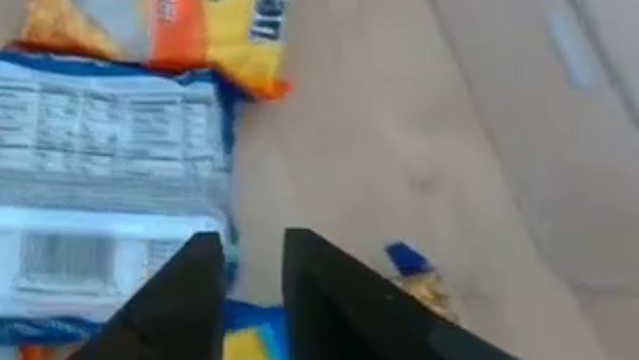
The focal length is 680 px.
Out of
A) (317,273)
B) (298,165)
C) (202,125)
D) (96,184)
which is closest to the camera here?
(317,273)

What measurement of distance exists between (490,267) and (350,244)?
5.8 cm

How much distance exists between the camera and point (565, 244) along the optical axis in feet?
0.99

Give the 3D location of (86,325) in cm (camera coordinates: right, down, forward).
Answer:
(-7.4, 4.7, 20.7)

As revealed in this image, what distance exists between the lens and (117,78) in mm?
234

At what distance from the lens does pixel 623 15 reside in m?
0.34

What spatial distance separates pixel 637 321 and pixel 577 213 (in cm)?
4.7

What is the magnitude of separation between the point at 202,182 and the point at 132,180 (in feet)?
0.08

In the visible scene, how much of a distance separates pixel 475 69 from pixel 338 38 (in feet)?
0.20

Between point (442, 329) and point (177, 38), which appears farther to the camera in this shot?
point (177, 38)

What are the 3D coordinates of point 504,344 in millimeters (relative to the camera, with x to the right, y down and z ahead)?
(69, 63, 285)

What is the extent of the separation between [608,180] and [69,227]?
22.8 centimetres

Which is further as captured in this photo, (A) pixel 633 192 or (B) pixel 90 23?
(A) pixel 633 192

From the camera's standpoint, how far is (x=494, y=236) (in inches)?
11.59

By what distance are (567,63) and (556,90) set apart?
15 millimetres

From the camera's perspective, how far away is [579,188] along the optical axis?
1.020 feet

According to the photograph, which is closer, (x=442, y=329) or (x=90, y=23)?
(x=442, y=329)

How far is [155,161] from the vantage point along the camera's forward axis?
0.750ft

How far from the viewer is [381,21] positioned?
0.999 feet

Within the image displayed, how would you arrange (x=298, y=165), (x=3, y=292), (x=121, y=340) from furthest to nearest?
(x=298, y=165) → (x=3, y=292) → (x=121, y=340)

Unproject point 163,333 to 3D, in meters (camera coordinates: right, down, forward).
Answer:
(-0.016, 0.016, 0.069)

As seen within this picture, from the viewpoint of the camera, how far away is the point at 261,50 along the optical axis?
25.2 centimetres

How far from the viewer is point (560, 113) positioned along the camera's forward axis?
318 millimetres
